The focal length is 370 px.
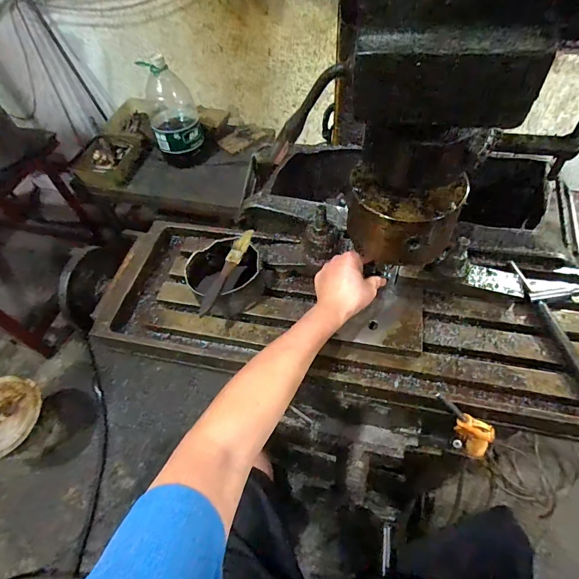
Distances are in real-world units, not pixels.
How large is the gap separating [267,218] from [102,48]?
1599 millimetres

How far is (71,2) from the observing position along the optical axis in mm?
1487

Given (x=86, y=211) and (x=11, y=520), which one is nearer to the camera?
(x=11, y=520)

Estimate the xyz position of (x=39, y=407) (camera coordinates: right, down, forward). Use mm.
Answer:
(-764, 361, 1118)

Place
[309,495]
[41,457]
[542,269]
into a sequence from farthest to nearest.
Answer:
1. [41,457]
2. [309,495]
3. [542,269]

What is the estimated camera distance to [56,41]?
5.453ft

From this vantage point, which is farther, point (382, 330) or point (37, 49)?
point (37, 49)

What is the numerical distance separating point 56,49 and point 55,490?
1.886 m

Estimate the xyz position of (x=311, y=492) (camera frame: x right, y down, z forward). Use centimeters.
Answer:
(6.6, 62.9, 114.2)

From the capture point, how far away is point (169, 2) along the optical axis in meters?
1.448

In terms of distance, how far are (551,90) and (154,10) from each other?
1.547 metres

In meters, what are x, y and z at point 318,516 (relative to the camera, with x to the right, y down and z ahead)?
(0.088, 0.692, 1.123)

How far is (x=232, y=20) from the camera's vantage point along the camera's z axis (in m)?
1.391

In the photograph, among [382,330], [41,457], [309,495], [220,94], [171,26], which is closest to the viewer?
[382,330]

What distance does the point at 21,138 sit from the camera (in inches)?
49.91

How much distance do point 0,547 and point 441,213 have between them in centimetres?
160.7

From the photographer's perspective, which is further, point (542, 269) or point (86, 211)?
point (86, 211)

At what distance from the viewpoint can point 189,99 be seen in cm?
140.2

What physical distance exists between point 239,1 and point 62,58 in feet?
3.237

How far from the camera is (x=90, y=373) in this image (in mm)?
1472

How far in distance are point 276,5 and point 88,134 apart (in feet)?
4.238

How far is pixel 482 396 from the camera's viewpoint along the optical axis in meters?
0.472

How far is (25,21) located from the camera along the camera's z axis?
1583mm
